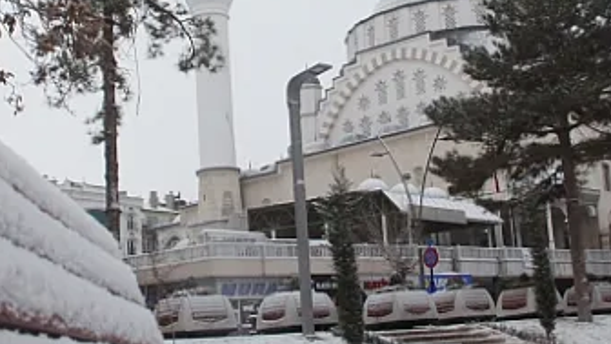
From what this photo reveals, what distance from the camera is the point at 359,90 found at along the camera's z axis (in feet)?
205

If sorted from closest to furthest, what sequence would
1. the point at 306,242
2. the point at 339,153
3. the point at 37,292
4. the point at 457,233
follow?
1. the point at 37,292
2. the point at 306,242
3. the point at 457,233
4. the point at 339,153

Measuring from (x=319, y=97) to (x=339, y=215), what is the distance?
2058 inches

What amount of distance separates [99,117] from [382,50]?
4394 centimetres

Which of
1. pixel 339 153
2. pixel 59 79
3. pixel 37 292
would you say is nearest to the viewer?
pixel 37 292

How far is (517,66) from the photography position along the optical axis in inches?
1009

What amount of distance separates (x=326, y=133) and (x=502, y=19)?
38636 mm

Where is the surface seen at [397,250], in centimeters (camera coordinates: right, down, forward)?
(291, 247, 3082)

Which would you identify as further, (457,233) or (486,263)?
(457,233)

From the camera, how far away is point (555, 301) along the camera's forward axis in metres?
21.9

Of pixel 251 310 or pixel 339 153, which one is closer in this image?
pixel 251 310

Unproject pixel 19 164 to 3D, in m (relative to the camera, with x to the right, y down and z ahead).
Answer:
(-0.55, -0.01, 1.86)

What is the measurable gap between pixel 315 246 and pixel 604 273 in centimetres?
1660

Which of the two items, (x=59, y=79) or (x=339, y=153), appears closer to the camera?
(x=59, y=79)

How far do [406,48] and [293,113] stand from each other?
41.2m

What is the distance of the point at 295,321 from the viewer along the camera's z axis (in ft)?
68.9

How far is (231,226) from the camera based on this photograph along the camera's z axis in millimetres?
49613

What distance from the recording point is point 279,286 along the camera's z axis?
30.1 metres

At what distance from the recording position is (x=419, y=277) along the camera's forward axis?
3081 cm

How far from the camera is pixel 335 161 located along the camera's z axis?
5750 cm

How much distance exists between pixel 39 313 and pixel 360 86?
6128 centimetres

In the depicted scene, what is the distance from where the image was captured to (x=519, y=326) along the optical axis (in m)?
24.0

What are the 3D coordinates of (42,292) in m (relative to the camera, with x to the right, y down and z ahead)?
(-0.37, 0.17, 1.37)
